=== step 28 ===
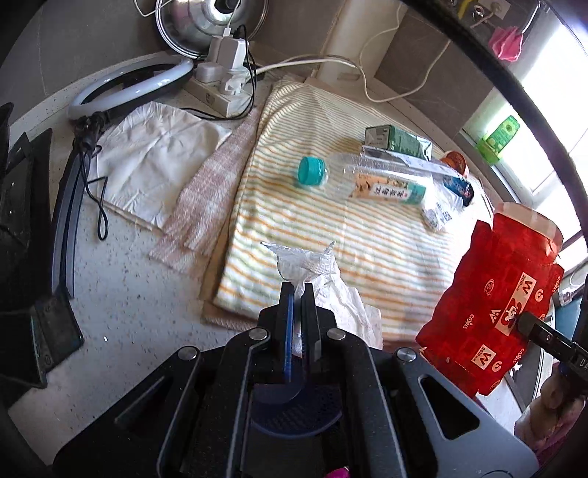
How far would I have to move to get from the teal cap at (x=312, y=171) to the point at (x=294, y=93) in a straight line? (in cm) approx. 25.7 centimeters
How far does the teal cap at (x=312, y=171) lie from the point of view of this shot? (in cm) approx. 22.6 centimeters
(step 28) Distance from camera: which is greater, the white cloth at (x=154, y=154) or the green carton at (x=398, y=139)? the green carton
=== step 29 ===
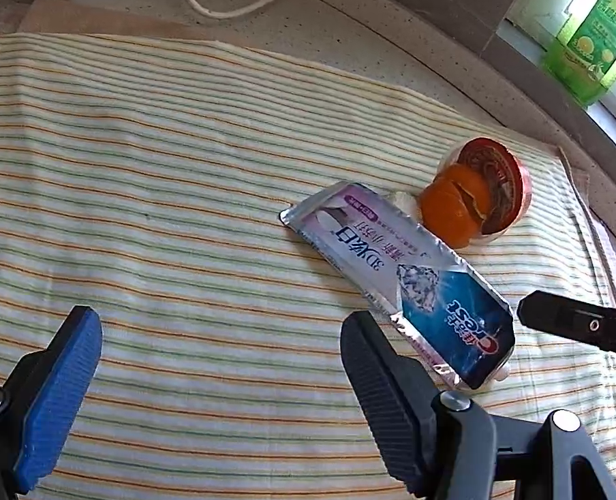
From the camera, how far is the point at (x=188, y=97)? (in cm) approx. 26.4 centimeters
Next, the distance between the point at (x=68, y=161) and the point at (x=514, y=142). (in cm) approx. 41.4 centimeters
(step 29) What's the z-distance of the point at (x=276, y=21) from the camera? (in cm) approx. 39.6 centimeters
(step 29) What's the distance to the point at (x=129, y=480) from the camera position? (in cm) approx. 14.8 centimeters
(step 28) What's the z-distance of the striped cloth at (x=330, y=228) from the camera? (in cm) approx. 24.0 centimeters
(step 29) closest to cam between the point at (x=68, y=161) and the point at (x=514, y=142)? the point at (x=68, y=161)
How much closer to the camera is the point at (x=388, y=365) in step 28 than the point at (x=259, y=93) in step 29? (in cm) 22.9 centimeters
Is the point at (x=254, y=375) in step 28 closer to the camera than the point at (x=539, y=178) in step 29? yep
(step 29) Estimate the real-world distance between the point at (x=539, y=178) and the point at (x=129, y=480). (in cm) approx. 41.9 centimeters
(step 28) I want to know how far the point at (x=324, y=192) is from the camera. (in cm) approx. 26.5 centimeters
